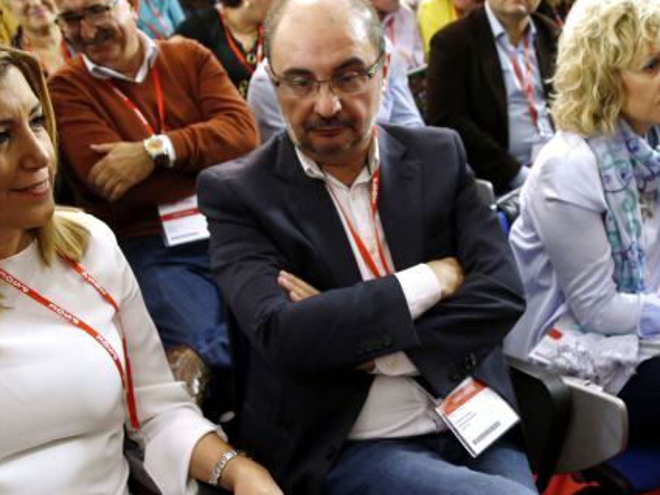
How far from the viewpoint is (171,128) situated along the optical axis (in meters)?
2.48

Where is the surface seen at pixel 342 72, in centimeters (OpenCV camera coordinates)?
(3, -36, 153)

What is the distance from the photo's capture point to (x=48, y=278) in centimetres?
141

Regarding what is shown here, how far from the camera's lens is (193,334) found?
213cm

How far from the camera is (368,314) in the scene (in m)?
1.41

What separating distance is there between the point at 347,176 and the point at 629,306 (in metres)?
0.80

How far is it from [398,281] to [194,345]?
84 centimetres

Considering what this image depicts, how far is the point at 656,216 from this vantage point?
1984 millimetres

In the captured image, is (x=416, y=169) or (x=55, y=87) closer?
(x=416, y=169)

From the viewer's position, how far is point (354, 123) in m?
1.56

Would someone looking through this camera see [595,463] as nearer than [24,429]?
No

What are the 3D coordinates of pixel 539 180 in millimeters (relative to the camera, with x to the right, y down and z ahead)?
(541, -172, 1877)

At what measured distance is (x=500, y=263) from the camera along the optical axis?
158cm

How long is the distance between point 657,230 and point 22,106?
1592mm

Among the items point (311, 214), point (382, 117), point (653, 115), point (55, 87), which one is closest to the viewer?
point (311, 214)

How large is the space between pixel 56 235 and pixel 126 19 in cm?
122

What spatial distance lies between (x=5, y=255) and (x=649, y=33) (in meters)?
1.62

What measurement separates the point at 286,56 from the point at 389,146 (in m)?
0.31

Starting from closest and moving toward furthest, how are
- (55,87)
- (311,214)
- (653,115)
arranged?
(311,214), (653,115), (55,87)

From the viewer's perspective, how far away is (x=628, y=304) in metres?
1.83

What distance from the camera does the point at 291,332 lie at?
140cm

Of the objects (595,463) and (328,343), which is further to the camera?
(595,463)

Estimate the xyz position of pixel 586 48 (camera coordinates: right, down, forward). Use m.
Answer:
(0.69, -0.54, 1.95)
